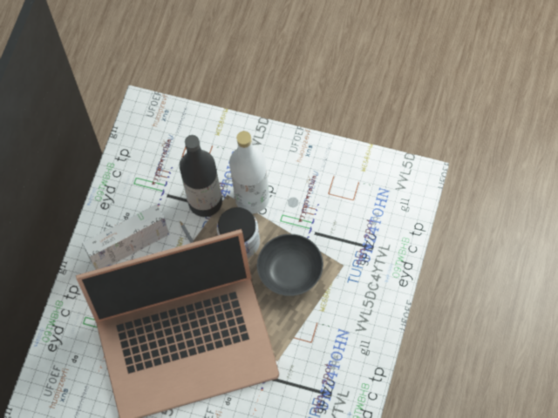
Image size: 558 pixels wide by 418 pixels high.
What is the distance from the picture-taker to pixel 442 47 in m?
3.85

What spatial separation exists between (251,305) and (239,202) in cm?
23.0

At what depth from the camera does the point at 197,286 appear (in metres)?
2.88

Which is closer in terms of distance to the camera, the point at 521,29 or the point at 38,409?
the point at 38,409

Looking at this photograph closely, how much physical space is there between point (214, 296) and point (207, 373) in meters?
0.17

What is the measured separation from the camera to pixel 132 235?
2886mm

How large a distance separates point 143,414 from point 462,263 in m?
1.13

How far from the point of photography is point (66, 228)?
3.44 metres

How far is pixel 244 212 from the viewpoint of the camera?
113.46 inches

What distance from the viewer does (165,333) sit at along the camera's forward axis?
9.438ft

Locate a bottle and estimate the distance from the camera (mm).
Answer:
(200, 179), 2818 mm

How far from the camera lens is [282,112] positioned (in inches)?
149.20

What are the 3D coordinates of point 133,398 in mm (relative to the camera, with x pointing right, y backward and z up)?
(-300, -2825, -392)

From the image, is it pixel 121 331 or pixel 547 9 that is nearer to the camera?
pixel 121 331

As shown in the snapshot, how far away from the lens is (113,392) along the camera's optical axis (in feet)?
9.29

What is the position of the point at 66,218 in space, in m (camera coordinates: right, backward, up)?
(-0.531, -3.416, -0.023)

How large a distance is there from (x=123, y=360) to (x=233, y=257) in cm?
32.0
